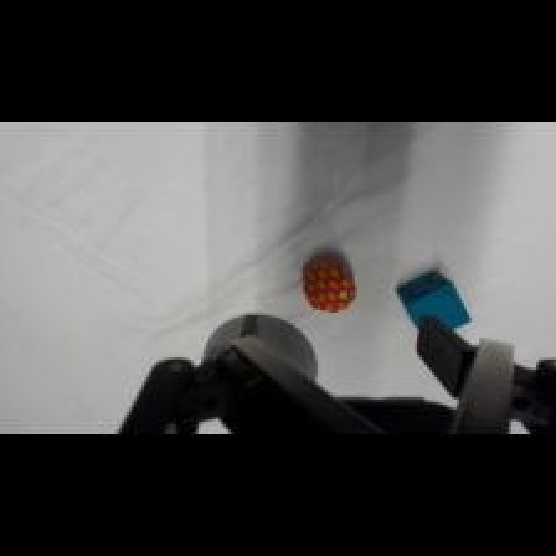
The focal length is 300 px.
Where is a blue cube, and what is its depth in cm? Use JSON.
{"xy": [435, 299], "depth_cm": 34.9}
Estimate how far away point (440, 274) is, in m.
0.374
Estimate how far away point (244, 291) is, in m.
0.423
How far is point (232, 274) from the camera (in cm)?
41.7
